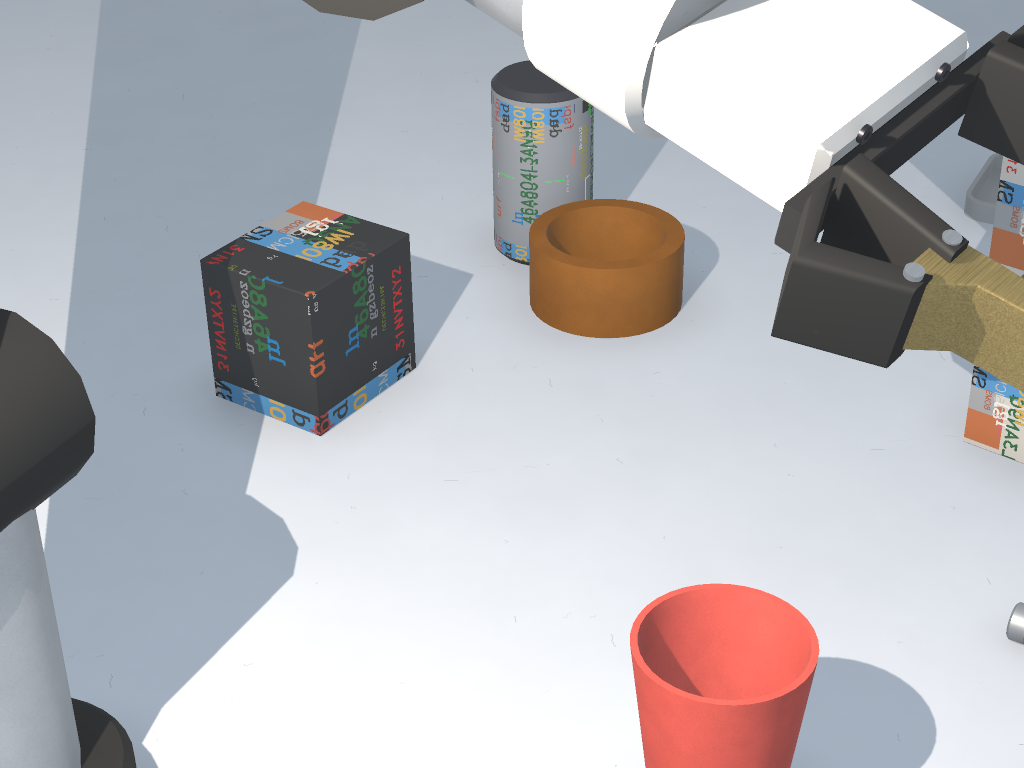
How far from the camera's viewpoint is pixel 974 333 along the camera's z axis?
40.3cm

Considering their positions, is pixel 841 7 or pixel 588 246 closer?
pixel 841 7

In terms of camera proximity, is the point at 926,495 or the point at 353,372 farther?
the point at 353,372

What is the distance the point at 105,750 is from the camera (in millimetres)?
751

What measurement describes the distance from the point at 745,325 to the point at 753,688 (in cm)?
40.1

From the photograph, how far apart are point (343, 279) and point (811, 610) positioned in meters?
0.313

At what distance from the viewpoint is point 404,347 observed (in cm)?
106.2

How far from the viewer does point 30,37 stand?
5.134ft

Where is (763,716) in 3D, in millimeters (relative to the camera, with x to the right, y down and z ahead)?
(96, 127, 687)

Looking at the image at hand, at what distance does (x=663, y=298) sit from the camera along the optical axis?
1.108m

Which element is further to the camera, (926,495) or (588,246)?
(588,246)

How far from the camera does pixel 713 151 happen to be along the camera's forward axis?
442 millimetres

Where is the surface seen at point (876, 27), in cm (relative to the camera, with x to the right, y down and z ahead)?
(9.1, -8.9, 44.8)

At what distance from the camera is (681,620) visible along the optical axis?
0.744 metres

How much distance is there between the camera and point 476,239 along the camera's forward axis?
1223 mm

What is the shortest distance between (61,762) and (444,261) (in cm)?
54.6

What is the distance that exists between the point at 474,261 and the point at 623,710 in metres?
0.448

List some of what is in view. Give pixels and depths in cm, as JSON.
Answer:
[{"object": "can", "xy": [536, 152], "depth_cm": 114.1}]
